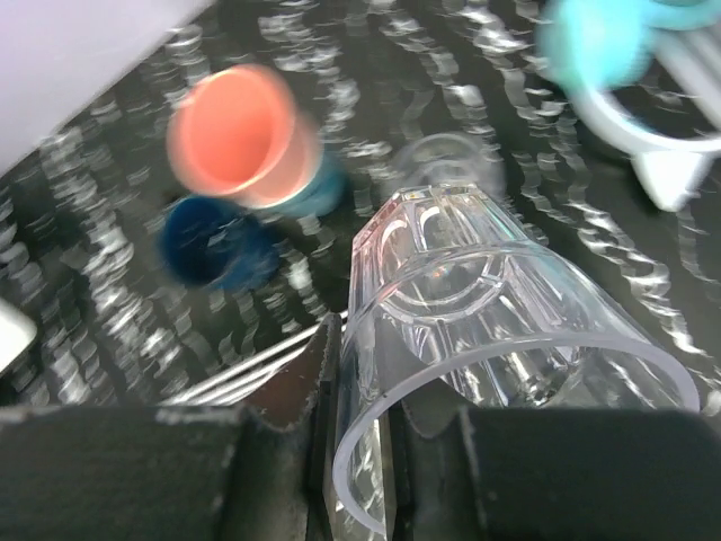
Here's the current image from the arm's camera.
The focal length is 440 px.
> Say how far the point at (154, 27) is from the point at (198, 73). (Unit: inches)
roughly 3.2 inches
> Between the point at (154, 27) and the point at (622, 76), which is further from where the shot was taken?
the point at (154, 27)
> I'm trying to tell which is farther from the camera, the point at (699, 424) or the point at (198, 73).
the point at (198, 73)
